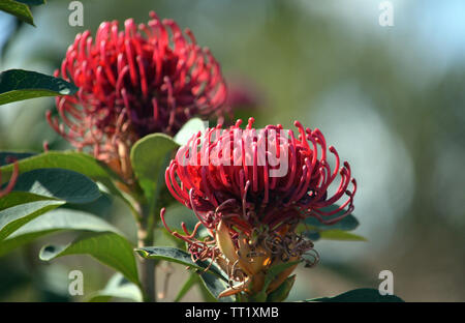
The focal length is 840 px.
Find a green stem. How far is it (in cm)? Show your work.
Location: (146, 262)
Opposite edges: (143, 204), (150, 301)
Apparent size = √((150 - 143)² + (301 - 204)²) = 97 px
True size ≈ 5.3 cm
Depth = focal length × true size / apparent size = 840 × 5.3 / 97 = 45.9 cm
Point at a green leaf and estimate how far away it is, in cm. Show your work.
Location: (99, 251)
Opposite edges: (43, 246), (134, 258)
Apparent size = √((134 - 43)² + (258 - 246)²) = 92 px
True size ≈ 4.8 cm
Depth = focal length × true size / apparent size = 840 × 4.8 / 92 = 43.8 cm
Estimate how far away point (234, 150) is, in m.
0.374
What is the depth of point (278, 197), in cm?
38.3
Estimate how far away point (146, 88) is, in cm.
45.0
